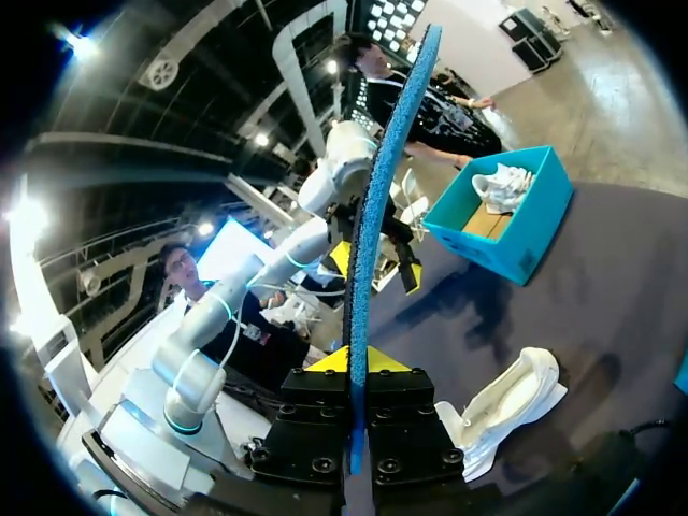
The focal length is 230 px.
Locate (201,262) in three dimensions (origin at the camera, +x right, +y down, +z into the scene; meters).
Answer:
(-1.372, -0.012, 1.626)

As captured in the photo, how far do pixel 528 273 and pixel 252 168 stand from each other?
765.3 cm

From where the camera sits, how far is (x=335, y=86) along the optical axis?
588.2 cm

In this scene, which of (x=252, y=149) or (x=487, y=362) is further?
(x=252, y=149)

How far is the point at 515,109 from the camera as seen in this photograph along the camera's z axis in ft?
7.982

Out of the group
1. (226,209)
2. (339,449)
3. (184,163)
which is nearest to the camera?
(339,449)

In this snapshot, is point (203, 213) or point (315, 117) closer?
point (203, 213)

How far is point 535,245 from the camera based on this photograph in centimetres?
36.3

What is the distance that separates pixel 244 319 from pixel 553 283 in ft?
3.522

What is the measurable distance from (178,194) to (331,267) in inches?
194.71

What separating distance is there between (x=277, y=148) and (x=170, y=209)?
153.47 inches

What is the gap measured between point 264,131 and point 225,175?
179.5 centimetres

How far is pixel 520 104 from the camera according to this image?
2.341 metres

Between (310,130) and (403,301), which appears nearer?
(403,301)

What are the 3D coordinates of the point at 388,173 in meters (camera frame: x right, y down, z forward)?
(0.009, -0.029, 0.067)

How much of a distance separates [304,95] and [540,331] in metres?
7.711

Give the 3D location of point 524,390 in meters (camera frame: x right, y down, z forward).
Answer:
(0.241, 0.185, 0.226)

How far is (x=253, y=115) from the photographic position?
4748 mm

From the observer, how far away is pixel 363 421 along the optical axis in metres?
0.082

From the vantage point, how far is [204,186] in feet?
16.516

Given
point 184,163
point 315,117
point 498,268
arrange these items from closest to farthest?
point 498,268
point 184,163
point 315,117

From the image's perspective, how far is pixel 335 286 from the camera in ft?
11.202

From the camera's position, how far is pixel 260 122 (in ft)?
16.974
